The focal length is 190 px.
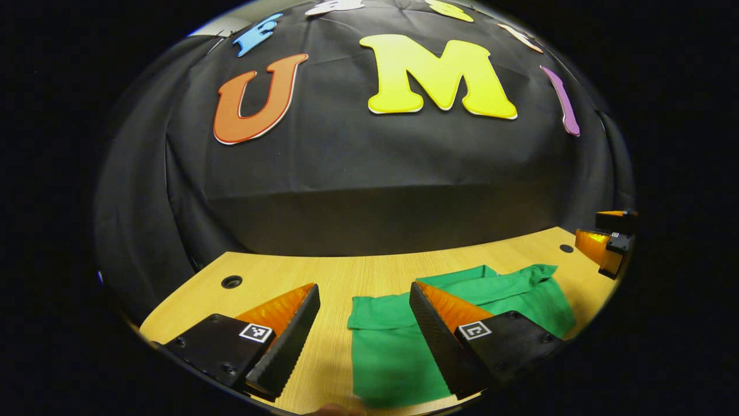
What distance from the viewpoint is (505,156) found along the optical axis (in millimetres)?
316

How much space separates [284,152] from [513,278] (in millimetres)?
514

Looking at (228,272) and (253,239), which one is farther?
(253,239)

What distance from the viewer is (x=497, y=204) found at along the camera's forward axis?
1.154 ft

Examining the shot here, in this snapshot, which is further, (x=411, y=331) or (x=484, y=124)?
(x=484, y=124)

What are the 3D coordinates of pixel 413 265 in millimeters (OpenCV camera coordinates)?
(88, 129, 346)

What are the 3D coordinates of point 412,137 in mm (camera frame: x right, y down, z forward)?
(82, -153, 323)

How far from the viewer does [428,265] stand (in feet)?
1.118

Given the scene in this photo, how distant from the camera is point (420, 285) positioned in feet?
0.443

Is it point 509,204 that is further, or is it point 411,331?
point 509,204

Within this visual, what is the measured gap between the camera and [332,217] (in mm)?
364

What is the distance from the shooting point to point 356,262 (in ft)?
1.219

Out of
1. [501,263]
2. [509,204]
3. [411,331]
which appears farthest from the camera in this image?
[509,204]

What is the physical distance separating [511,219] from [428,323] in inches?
16.50

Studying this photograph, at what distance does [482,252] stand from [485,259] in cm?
3.1

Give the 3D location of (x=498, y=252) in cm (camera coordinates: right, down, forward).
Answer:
(28.9, 11.0, 33.2)

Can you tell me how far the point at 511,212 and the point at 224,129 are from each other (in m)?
0.764

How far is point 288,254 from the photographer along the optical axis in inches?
15.52

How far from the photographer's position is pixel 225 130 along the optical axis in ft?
1.082

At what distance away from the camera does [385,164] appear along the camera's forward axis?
0.336 m

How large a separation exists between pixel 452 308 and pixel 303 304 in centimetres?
9.9

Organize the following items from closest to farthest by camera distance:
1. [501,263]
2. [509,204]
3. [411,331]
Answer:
[411,331] < [501,263] < [509,204]

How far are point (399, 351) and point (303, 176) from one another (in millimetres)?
364
